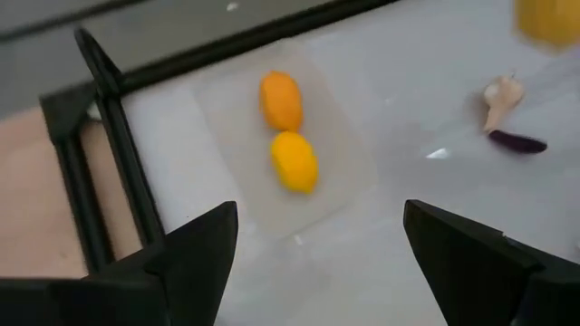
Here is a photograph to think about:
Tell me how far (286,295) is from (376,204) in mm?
141

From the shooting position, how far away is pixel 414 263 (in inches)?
12.60

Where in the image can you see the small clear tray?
(349,155)

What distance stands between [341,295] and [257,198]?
137mm

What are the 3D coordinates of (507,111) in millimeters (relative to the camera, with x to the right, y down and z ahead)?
(264, -67, 355)

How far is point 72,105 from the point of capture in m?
0.33

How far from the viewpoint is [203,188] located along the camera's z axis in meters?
0.34

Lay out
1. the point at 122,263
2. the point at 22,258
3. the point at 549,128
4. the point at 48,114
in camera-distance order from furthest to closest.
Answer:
the point at 549,128 → the point at 48,114 → the point at 22,258 → the point at 122,263

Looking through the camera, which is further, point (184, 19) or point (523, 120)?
point (184, 19)

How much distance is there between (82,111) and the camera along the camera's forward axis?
0.33 m

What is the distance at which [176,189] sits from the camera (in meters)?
0.33

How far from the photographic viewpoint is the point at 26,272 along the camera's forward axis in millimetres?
294

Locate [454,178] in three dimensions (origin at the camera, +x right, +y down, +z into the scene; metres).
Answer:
(0.195, 0.015, 0.351)

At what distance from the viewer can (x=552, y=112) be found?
38.4 cm

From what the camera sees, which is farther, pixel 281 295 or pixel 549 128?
pixel 549 128

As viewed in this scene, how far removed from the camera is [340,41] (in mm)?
403

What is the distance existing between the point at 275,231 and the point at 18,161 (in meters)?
0.30

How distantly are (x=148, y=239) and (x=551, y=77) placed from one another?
553mm
